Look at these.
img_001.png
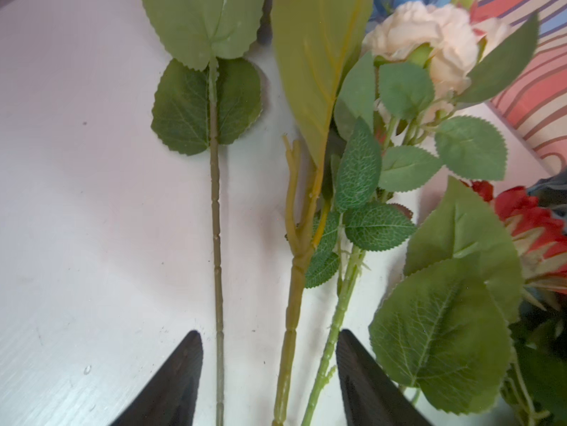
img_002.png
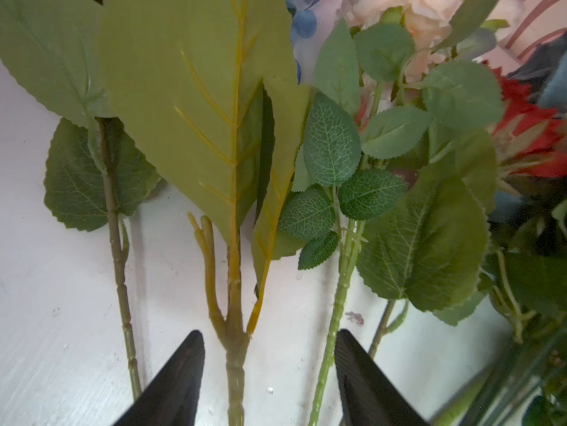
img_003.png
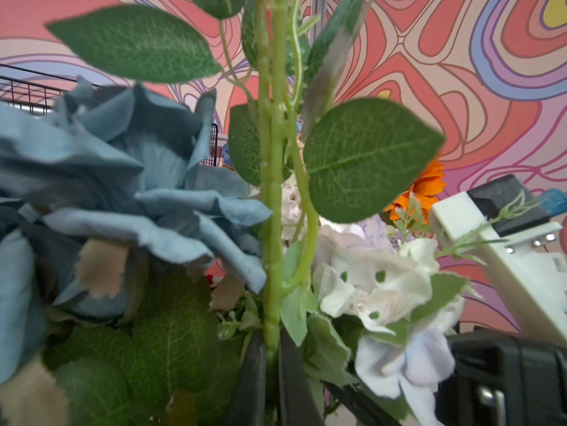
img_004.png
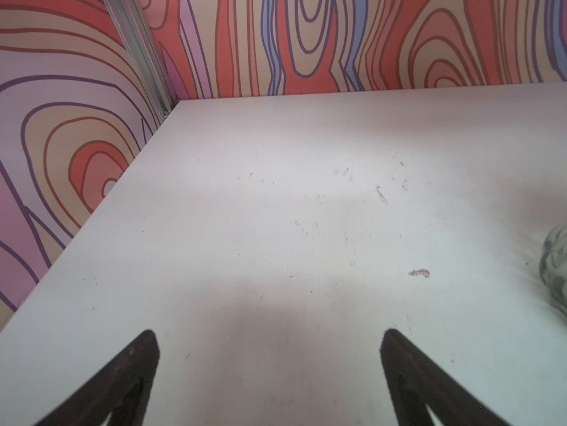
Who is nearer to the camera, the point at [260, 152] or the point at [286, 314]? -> The point at [286, 314]
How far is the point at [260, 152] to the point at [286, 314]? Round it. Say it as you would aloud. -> Nineteen centimetres
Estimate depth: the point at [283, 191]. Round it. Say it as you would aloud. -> Twenty-five centimetres
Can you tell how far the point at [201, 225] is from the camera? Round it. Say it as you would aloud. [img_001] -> Fifteen centimetres
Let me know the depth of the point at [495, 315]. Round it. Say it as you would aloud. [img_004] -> Seventeen centimetres
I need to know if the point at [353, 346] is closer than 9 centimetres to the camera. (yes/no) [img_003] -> No
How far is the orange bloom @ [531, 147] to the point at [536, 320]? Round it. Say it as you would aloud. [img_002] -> Nine centimetres
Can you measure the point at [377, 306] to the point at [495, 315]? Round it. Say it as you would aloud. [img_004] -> Seven centimetres
